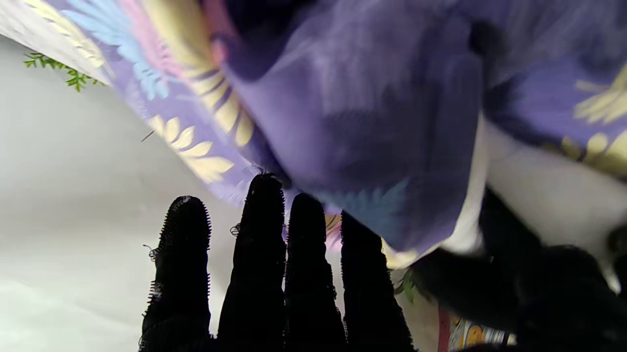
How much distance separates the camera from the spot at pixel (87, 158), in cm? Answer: 52.2 cm.
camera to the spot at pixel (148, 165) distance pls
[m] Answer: 0.579 m.
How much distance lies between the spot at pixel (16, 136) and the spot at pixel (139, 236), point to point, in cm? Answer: 27.4 cm.
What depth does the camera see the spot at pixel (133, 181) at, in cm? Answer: 56.0 cm.
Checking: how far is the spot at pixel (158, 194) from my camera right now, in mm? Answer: 583 mm.
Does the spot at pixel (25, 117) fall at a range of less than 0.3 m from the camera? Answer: No.
